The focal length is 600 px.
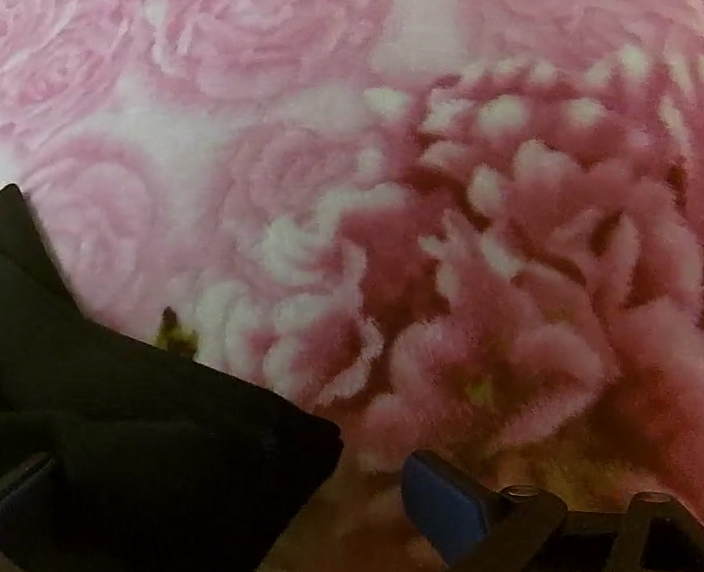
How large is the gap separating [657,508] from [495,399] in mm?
92

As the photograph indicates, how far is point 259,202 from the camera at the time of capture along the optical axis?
0.227 meters

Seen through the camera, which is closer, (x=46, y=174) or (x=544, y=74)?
(x=544, y=74)

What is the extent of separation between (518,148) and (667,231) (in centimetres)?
6.0

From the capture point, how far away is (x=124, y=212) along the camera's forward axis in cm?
24.5

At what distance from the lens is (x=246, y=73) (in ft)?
0.837

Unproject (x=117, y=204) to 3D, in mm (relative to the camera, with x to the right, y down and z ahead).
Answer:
(-103, -37, 248)

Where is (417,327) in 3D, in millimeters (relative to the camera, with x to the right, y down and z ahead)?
(21, 13, 191)

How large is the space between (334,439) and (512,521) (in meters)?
0.095

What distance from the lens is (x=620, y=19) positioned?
21.3cm

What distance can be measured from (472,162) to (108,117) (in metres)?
0.180

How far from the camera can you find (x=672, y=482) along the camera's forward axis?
5.99 inches

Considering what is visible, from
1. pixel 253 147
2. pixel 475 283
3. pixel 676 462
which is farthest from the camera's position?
pixel 253 147

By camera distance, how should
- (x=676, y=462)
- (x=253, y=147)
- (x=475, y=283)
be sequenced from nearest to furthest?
1. (x=676, y=462)
2. (x=475, y=283)
3. (x=253, y=147)

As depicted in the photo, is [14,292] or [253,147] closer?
[14,292]

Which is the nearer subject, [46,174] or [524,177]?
[524,177]

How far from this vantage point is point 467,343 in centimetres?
18.5

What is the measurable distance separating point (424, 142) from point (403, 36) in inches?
2.24

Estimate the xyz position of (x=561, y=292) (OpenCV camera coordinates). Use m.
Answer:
(0.067, 0.002, 0.182)

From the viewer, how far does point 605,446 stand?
16.2cm

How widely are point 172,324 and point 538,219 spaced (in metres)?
0.138

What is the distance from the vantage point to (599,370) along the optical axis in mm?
171

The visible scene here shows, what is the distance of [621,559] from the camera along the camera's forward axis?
2.78 inches
